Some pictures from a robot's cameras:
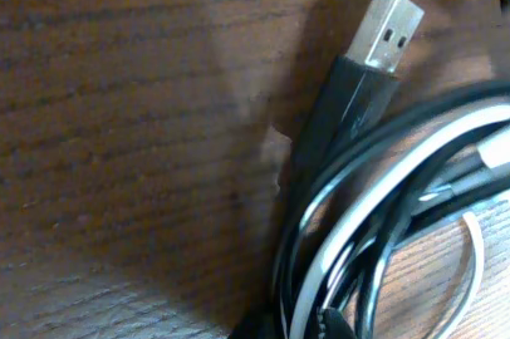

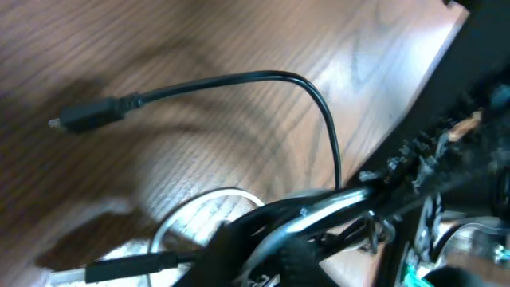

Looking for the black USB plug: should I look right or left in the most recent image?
left

